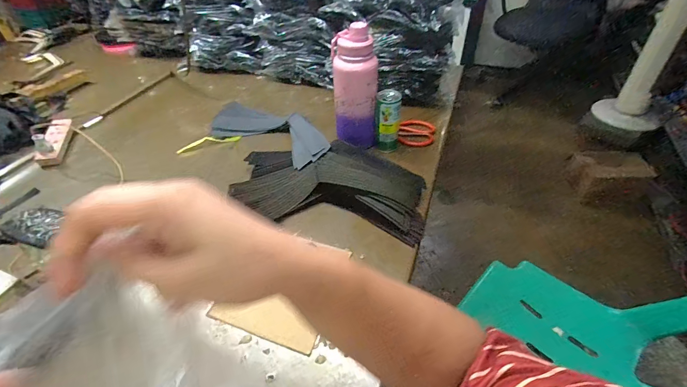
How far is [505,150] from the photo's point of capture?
1572mm

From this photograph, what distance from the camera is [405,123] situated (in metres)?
0.825

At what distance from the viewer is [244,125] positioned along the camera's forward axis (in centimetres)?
80.3

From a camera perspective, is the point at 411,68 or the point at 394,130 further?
the point at 411,68

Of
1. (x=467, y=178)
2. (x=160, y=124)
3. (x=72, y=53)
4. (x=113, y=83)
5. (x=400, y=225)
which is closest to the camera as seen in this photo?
(x=400, y=225)

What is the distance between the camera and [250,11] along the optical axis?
2.985ft

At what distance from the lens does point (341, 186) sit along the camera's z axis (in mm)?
612

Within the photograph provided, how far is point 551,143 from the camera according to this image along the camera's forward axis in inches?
57.19

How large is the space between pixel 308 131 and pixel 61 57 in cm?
102.6

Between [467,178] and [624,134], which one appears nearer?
[467,178]

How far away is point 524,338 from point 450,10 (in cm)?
78.9

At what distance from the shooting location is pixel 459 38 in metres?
1.460

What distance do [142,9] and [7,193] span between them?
633 mm

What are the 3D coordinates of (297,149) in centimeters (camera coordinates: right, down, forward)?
(-9.3, -8.9, 69.1)

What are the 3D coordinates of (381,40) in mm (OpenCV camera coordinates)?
(88, -355, 790)

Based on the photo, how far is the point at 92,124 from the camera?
2.758 ft

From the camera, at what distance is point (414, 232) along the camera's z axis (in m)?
0.570

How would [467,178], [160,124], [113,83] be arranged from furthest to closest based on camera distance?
[467,178] > [113,83] > [160,124]

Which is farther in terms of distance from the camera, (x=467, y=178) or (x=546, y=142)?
(x=467, y=178)

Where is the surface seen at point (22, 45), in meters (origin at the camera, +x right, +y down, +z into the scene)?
(-1.181, -0.543, 1.251)

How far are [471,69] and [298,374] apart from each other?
2.644 metres

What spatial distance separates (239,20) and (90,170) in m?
0.545

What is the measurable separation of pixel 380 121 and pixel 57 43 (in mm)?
1286
